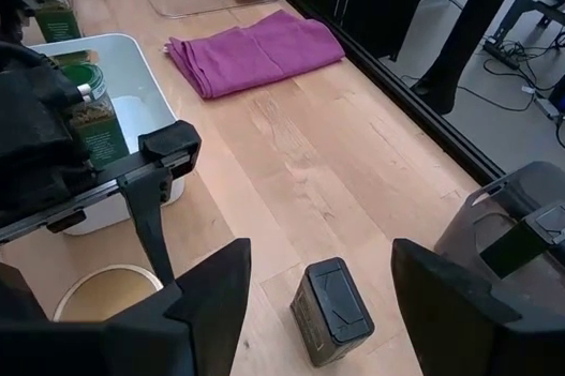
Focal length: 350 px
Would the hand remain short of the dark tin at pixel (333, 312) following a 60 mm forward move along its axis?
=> Yes
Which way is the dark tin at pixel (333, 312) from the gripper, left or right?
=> Right
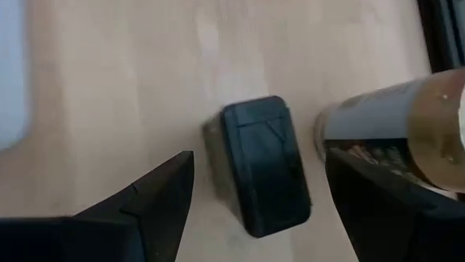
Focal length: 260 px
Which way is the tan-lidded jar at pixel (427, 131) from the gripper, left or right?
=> Right
